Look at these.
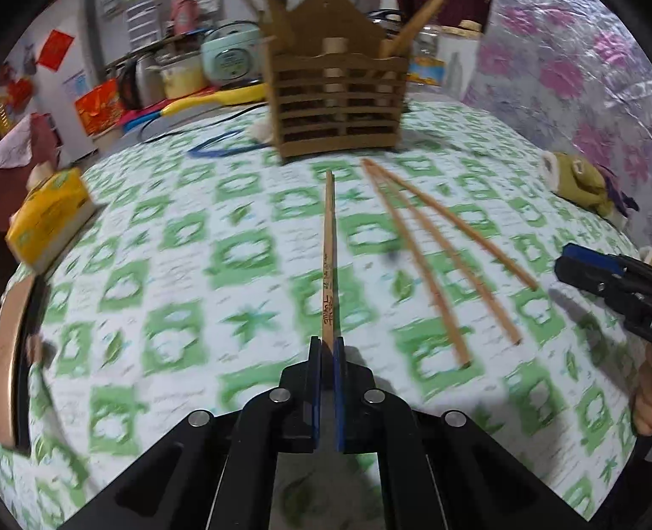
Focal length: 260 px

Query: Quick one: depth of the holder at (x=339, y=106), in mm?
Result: 229
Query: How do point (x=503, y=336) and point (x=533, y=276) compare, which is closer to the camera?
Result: point (x=503, y=336)
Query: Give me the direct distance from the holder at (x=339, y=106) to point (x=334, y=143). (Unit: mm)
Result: 43
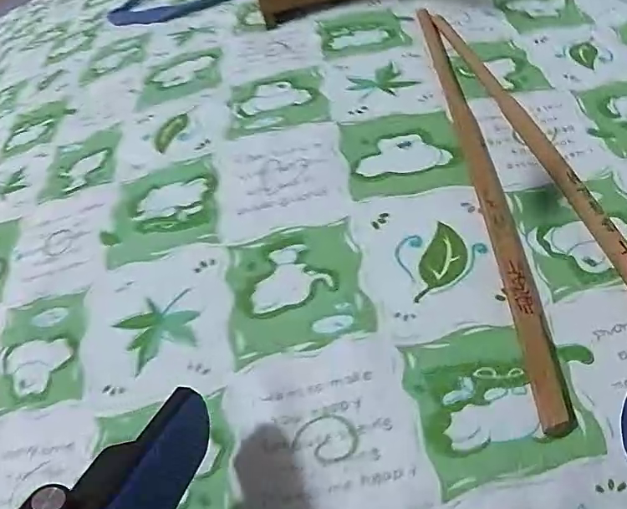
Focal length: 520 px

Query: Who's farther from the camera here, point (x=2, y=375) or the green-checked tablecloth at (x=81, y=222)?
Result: green-checked tablecloth at (x=81, y=222)
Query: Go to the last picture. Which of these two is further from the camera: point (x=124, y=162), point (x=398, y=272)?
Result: point (x=124, y=162)
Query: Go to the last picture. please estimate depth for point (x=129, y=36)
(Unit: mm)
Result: 292
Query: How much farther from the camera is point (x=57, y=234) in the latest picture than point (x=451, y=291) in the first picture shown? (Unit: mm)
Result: 43
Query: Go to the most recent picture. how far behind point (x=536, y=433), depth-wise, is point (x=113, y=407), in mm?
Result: 31
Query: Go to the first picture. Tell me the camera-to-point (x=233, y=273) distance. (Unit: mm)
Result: 158
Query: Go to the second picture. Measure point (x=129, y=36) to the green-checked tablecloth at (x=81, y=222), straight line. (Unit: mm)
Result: 159
